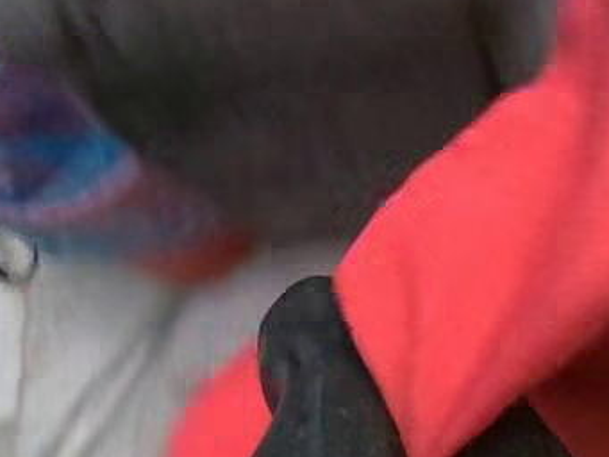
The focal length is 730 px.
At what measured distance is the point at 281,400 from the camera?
6.6 centimetres

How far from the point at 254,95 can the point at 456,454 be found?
0.326m

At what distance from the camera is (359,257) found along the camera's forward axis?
81mm

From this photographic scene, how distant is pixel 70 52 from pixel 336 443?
0.294 metres

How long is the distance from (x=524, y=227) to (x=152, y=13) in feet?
0.855

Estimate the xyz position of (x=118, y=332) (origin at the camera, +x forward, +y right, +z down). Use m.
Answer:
(0.867, -0.221, 0.125)

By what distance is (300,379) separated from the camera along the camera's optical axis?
0.068m

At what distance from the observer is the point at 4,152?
724mm

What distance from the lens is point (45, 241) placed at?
682 mm

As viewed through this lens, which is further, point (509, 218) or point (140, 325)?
point (140, 325)

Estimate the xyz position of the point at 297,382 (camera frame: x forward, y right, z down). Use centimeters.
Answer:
(6.7, -0.1, 1.5)

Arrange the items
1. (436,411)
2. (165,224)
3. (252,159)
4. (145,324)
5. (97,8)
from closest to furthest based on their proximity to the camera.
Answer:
(436,411)
(97,8)
(252,159)
(165,224)
(145,324)

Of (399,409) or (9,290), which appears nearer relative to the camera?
(399,409)

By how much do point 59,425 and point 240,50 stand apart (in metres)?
0.652

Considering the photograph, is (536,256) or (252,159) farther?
(252,159)

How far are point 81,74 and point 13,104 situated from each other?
47.1 centimetres

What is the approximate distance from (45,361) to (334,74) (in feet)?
2.167

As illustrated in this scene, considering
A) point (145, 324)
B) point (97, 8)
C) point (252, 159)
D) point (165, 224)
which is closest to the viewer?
point (97, 8)

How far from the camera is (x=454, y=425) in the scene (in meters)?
0.062

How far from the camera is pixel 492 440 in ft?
0.200

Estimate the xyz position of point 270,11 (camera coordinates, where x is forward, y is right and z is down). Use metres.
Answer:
(0.304, -0.014, -0.087)

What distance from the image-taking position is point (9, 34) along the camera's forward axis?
31.4 cm

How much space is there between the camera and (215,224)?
69.9cm
